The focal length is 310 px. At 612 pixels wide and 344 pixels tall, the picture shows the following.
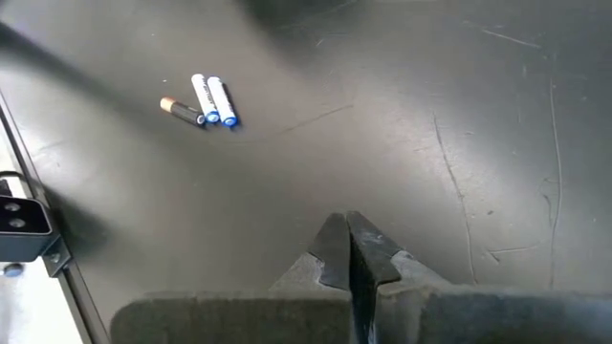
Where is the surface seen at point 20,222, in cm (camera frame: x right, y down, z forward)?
(-22.1, 3.7, 23.4)

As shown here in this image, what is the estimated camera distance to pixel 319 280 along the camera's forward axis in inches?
2.41

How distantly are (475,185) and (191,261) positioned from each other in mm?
179

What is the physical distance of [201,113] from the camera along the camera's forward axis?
231 millimetres

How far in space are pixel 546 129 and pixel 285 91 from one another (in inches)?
6.17

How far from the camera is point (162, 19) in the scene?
0.293 m

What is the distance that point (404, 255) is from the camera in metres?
0.074

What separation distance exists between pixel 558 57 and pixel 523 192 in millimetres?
79

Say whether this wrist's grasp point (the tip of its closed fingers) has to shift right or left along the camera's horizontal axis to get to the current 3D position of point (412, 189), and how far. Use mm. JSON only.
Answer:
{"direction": "right", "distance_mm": 45}

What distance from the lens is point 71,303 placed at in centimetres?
23.4

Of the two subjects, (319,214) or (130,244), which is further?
(130,244)

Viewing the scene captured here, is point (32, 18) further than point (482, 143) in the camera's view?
Yes

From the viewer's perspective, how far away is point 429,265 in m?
0.158

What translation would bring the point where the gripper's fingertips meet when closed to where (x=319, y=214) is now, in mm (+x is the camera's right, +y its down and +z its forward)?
(-5, 6, 77)

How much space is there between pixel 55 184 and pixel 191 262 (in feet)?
0.567

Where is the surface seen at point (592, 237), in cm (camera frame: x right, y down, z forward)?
(12.8, 2.9, 14.0)

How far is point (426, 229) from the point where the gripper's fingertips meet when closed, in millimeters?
75

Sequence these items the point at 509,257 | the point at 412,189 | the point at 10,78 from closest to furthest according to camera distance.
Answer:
the point at 509,257 < the point at 412,189 < the point at 10,78

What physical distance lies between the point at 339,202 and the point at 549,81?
0.130m

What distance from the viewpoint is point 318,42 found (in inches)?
8.80

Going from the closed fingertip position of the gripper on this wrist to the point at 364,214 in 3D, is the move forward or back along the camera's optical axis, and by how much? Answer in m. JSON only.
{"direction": "forward", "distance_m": 0.068}

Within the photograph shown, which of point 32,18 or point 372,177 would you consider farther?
point 32,18

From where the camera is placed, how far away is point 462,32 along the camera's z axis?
19.0cm

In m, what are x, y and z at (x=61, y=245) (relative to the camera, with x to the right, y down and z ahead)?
(-0.205, 0.058, 0.253)

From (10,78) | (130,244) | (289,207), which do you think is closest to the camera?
(289,207)

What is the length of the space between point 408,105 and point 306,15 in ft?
0.365

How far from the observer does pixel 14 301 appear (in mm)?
254
